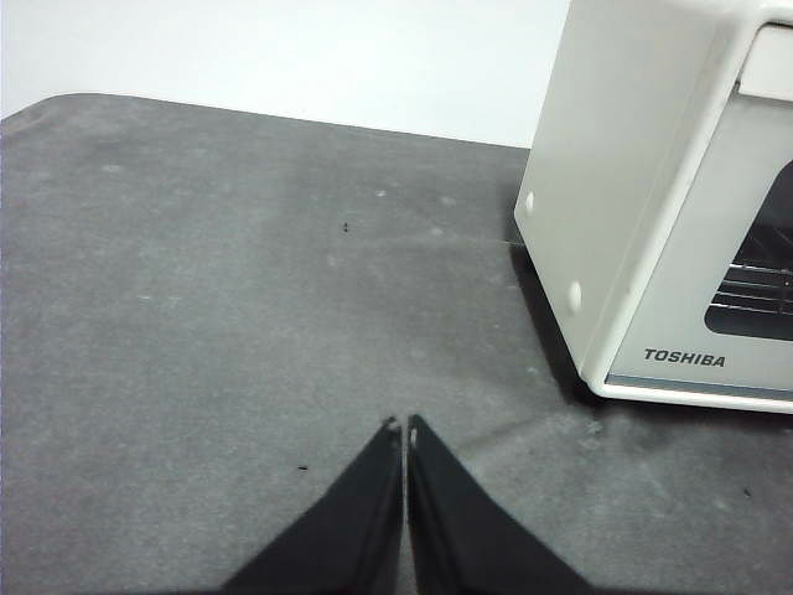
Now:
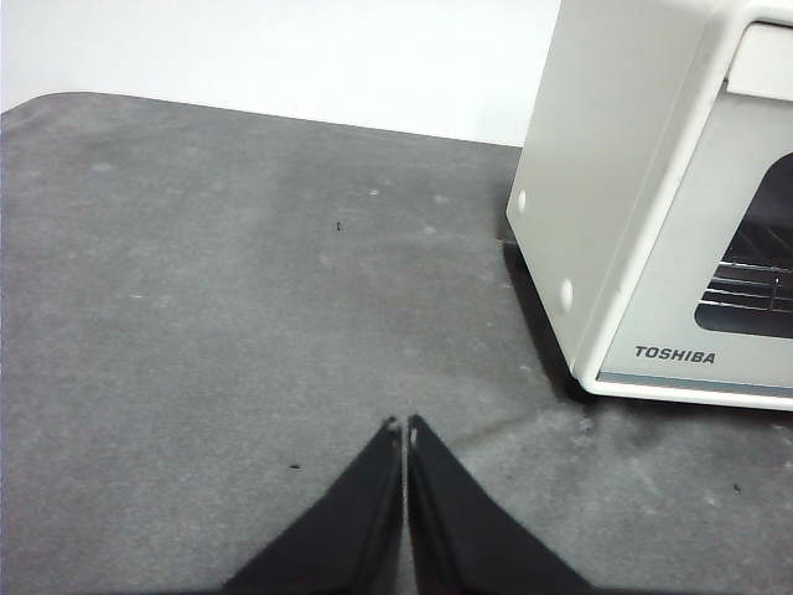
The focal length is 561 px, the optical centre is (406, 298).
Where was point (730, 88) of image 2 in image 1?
[741, 90]
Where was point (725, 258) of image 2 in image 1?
[735, 261]
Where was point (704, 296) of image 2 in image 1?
[714, 299]
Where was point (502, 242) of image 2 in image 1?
[509, 243]
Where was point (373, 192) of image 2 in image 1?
[380, 194]
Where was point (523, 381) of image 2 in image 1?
[531, 383]
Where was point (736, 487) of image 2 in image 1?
[746, 492]
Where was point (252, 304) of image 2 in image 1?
[260, 305]
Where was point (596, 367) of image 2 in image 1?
[605, 369]
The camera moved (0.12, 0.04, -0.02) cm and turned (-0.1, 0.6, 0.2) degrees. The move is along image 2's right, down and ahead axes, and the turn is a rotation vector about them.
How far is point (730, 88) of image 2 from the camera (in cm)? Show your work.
Match in image 1: (741, 90)
Lens distortion: small
Corrected for the turn = (741, 90) rotated by (0.1, -0.6, -0.2) degrees = (733, 89)
Disparity in x = 733 − 730 = 3 px, too small to triangulate
Estimated depth ≈ 20.3 cm
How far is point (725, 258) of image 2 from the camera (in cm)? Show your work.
Match in image 1: (735, 261)
Lens distortion: small
Corrected for the turn = (735, 261) rotated by (0.1, -0.6, -0.2) degrees = (727, 259)
Disparity in x = 727 − 725 = 2 px, too small to triangulate
Estimated depth ≈ 24.6 cm
